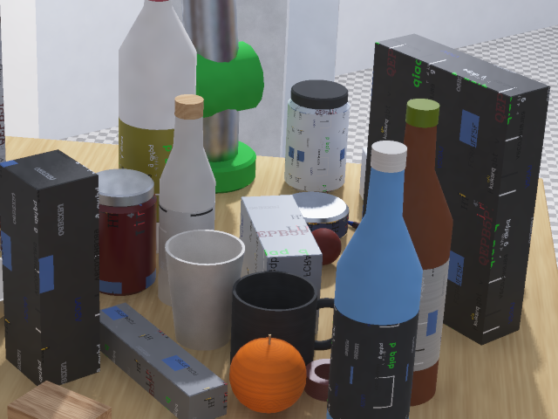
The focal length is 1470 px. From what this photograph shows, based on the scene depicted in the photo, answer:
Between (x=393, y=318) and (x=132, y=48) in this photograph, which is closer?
(x=393, y=318)

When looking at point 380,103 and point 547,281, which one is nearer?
point 380,103

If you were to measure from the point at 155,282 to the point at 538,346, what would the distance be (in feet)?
1.406

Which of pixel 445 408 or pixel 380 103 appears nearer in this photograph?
pixel 445 408

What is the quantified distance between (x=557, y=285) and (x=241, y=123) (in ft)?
6.209

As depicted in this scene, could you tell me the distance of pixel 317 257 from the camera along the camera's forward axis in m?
1.521

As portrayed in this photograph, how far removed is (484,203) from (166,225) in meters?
0.337

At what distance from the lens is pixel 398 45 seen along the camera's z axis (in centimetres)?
156.5

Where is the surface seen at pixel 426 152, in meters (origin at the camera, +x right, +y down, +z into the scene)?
(0.136, -0.052, 1.351)

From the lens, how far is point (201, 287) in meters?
1.478

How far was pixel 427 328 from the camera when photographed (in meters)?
1.407

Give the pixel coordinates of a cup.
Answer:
(203, 285)

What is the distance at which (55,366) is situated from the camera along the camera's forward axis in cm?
143.3

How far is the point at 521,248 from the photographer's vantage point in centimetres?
153.7

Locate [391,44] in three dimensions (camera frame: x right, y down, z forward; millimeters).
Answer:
(120, -176, 1569)

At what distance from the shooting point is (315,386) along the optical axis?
1.438 m

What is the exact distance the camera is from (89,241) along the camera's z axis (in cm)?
140.3

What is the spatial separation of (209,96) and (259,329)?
0.465 metres
